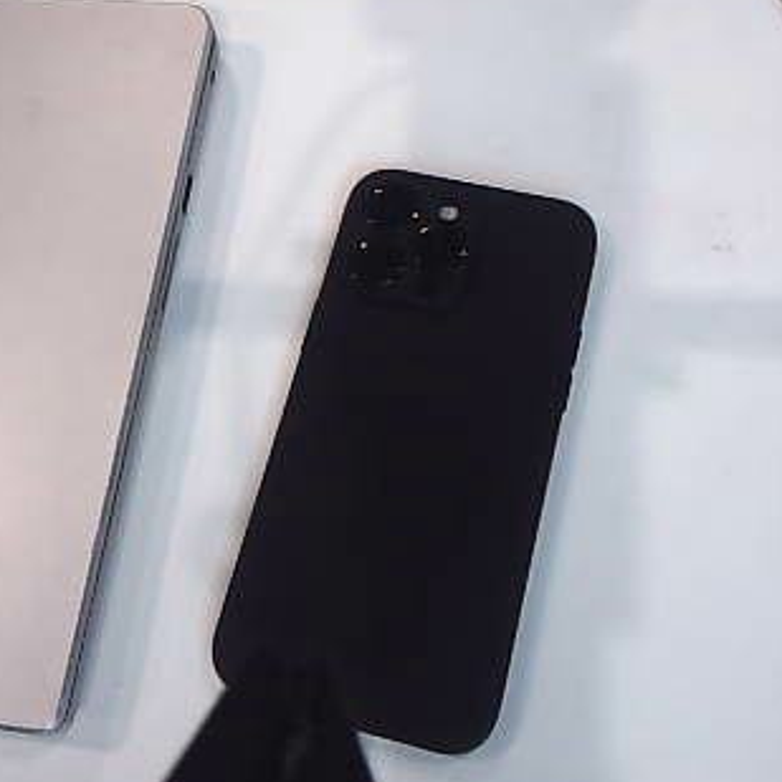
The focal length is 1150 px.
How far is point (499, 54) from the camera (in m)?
0.391
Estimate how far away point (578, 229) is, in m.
0.352
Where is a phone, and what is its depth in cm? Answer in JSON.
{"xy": [383, 558], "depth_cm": 31.9}
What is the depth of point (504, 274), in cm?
34.9
